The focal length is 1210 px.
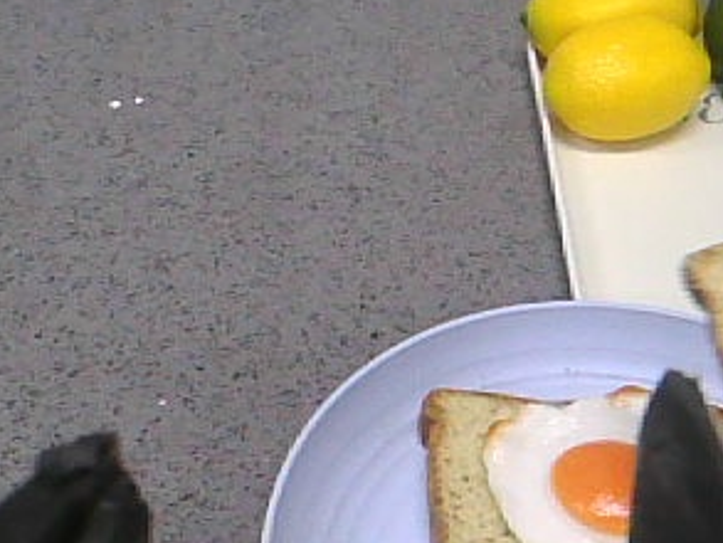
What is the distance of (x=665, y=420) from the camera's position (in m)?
0.114

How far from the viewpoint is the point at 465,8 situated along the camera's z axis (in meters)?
0.690

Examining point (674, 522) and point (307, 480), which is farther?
point (307, 480)

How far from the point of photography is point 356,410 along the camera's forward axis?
406mm

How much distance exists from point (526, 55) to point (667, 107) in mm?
114

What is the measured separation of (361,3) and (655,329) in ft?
1.072

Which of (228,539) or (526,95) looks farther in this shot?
(526,95)

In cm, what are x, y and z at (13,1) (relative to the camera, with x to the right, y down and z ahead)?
(-19.3, -15.0, 68.1)

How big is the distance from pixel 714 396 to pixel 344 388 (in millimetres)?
134

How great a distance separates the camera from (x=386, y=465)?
406 millimetres

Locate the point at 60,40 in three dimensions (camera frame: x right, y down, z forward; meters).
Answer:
(-0.159, -0.122, 0.649)

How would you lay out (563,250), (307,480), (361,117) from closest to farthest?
(307,480)
(563,250)
(361,117)

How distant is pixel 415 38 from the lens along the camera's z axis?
0.663m

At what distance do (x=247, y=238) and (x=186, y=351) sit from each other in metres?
0.073

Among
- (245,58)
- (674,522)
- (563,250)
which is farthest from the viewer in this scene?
(245,58)

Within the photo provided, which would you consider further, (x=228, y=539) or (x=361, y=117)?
(x=361, y=117)

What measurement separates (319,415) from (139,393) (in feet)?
0.284

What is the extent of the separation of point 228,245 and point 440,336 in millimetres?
127

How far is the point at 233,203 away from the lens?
54.0 cm

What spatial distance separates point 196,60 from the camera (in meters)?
0.636

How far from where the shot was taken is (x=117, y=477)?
4.07 inches

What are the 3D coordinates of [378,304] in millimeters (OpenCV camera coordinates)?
(7, 13, 489)

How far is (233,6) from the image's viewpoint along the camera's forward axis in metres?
0.686
